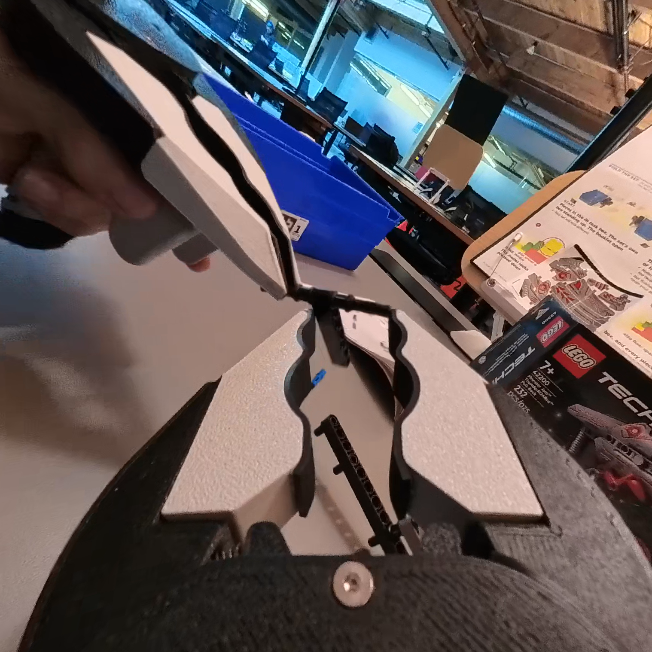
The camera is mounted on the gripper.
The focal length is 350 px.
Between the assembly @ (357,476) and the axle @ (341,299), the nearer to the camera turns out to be the axle.
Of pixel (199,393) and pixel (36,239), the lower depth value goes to pixel (199,393).
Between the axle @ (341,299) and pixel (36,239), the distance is 164 mm.
